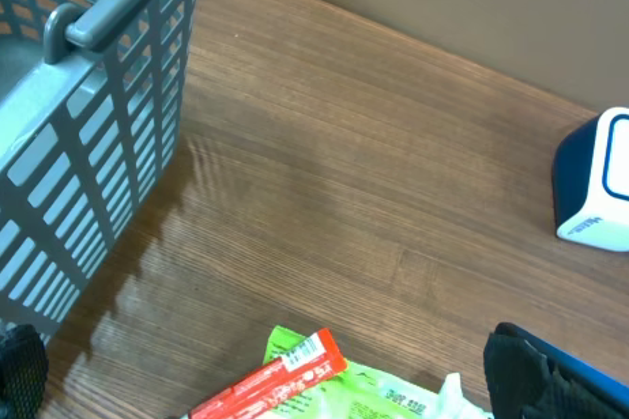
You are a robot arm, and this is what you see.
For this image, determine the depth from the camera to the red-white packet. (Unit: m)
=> 0.337 meters
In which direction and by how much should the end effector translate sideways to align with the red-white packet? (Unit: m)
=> right: 0.033 meters
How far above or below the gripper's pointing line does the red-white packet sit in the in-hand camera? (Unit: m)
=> down: 0.194 meters
